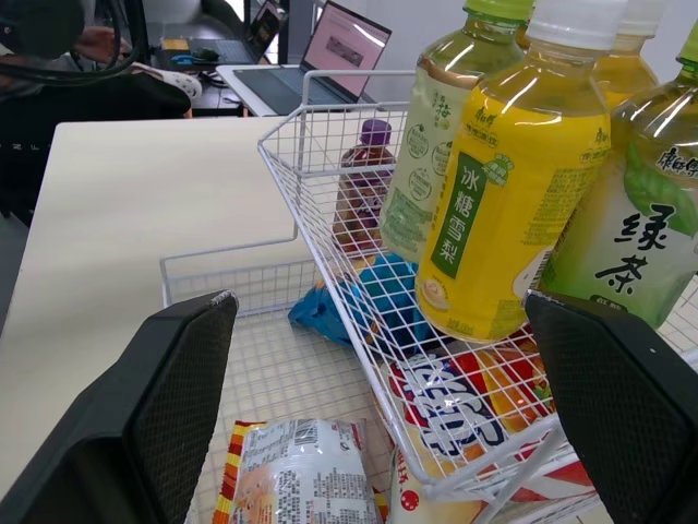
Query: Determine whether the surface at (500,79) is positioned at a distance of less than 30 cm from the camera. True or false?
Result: True.
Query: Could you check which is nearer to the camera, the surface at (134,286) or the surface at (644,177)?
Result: The surface at (644,177).
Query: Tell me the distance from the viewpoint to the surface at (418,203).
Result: 23.8 cm.
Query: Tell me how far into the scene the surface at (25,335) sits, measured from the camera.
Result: 35.1 cm.
